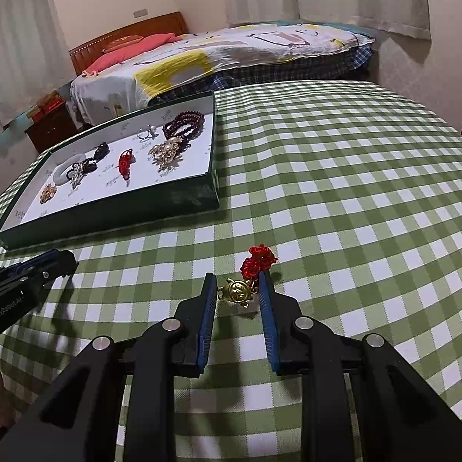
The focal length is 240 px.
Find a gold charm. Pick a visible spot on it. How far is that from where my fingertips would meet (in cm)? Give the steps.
Where the fingertips would meet: pixel (239, 286), depth: about 12.9 cm
Gold charm: pixel (238, 292), depth: about 12.3 cm
Ahead = object depth - fingertip depth = 12.3 - 12.9 = -0.6 cm
Right of the fingertips: about -0.1 cm
Down from the fingertips: about 0.2 cm
Straight-line distance = sqrt(ahead^2 + right^2 + down^2) = sqrt((-0.6)^2 + (-0.1)^2 + 0.2^2) = 0.6 cm
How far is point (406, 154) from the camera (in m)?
0.20
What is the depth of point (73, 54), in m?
1.44
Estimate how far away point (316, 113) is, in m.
0.28
